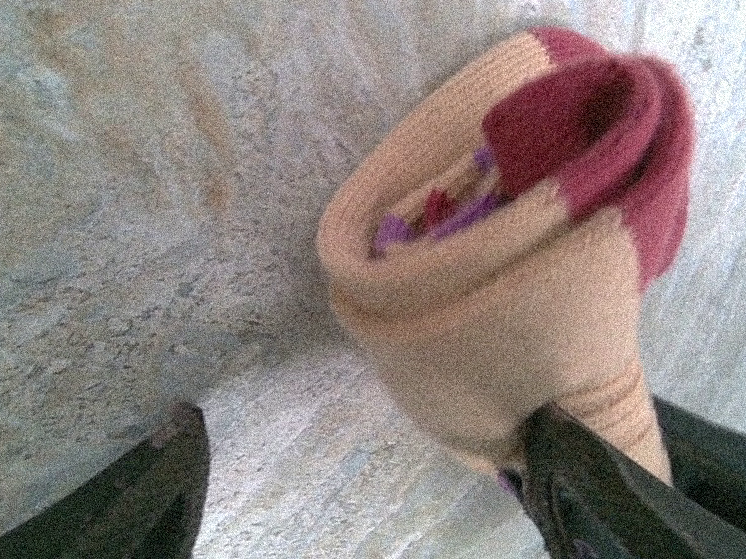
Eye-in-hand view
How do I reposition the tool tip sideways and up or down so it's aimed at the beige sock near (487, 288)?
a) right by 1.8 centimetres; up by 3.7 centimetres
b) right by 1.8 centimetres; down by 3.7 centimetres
a
